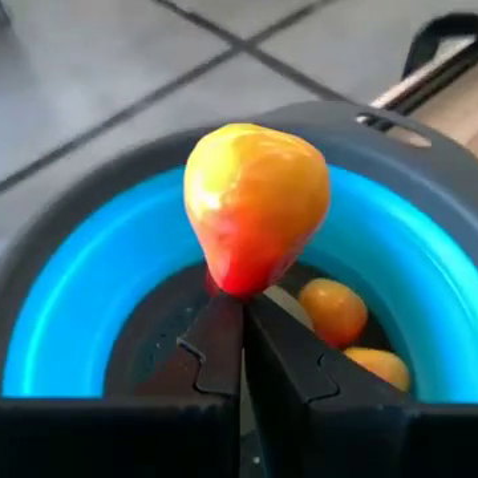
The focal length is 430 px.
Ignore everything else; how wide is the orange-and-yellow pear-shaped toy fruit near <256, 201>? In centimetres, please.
Roughly 3.1 cm.
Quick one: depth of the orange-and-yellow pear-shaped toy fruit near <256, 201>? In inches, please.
It's about 3.4 in away.
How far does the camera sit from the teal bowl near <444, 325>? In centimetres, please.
Depth: 16.9 cm.
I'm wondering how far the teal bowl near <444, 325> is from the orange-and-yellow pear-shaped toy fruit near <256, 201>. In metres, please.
Roughly 0.127 m in a straight line.
